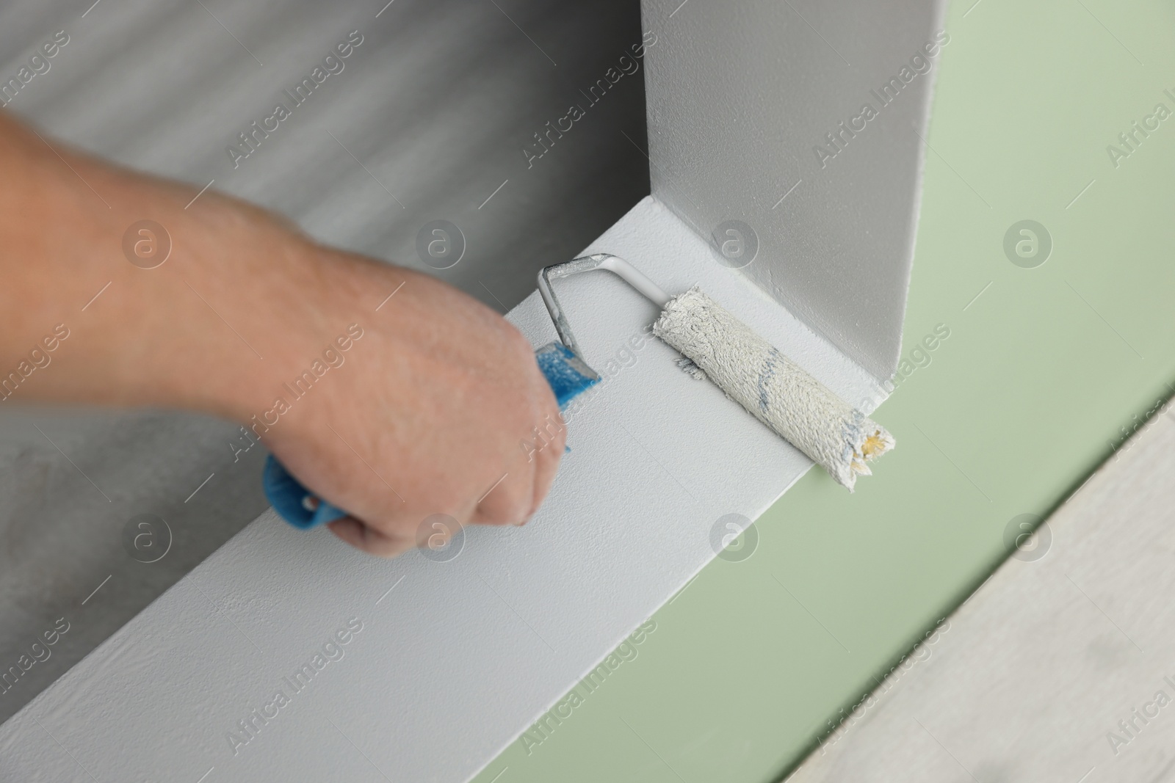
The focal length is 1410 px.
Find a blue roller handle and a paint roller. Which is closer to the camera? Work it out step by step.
Blue roller handle: pixel (323, 512), depth ≈ 48.5 cm
Paint roller: pixel (702, 357), depth ≈ 54.8 cm
Depths: 48.5 < 54.8
Answer: blue roller handle
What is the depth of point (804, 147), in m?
0.498
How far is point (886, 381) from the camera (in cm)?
55.6
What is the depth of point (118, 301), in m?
0.416
